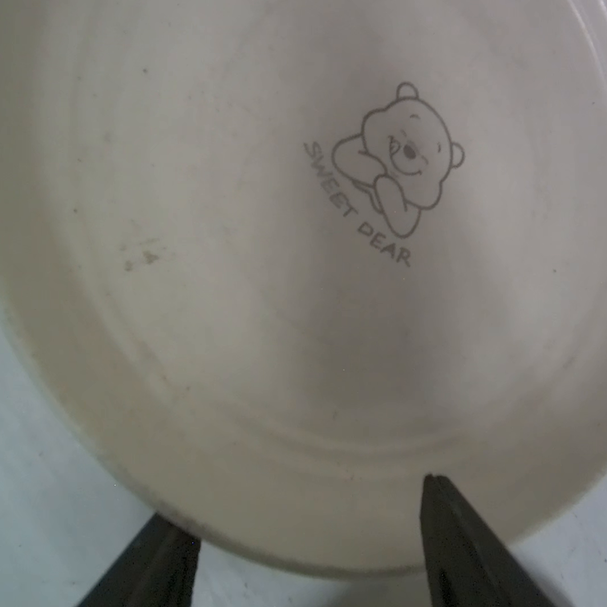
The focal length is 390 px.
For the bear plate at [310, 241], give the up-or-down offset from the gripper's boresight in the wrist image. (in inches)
Up by 1.8 inches
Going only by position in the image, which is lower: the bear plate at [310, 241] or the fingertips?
The fingertips
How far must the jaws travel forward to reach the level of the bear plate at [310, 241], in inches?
1.8 inches
